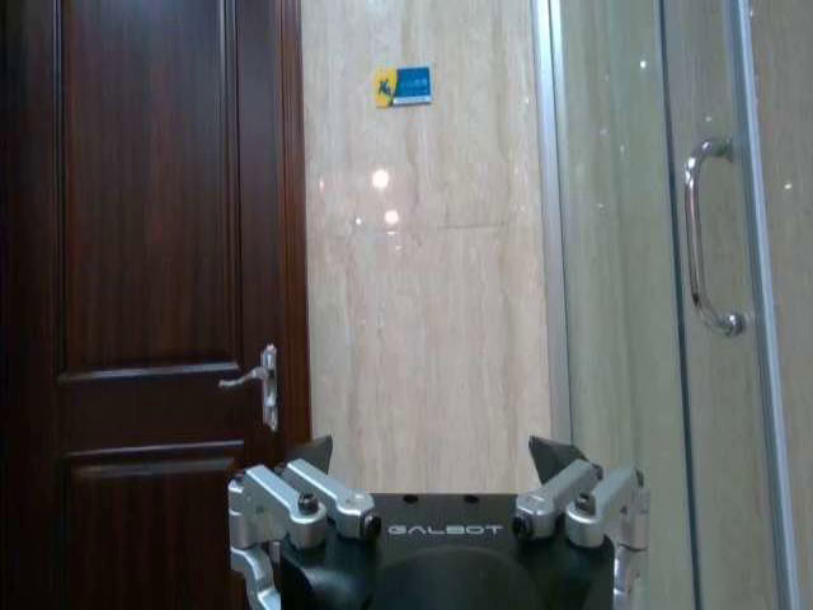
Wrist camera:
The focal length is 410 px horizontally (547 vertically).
camera range to the blue-yellow sticker - 89.6 cm
object length the blue-yellow sticker - 12.1 cm
